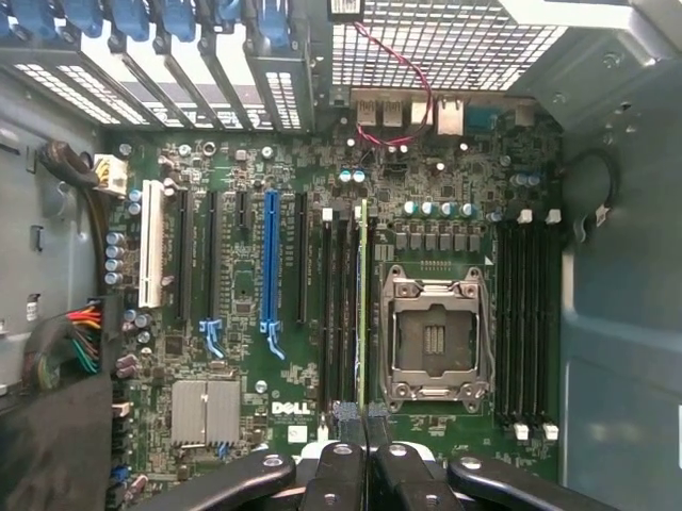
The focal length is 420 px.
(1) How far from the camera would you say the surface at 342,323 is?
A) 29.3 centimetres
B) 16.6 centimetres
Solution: A)
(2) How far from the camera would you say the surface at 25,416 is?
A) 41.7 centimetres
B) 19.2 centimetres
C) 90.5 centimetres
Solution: B)
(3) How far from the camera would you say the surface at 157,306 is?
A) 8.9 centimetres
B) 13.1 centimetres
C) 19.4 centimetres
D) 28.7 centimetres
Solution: D)
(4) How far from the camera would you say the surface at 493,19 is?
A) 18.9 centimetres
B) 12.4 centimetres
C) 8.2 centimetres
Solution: A)
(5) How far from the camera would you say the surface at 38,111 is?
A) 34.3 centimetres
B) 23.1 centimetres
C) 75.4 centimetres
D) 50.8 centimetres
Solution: B)
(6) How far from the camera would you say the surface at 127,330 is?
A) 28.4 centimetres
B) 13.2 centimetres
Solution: A)
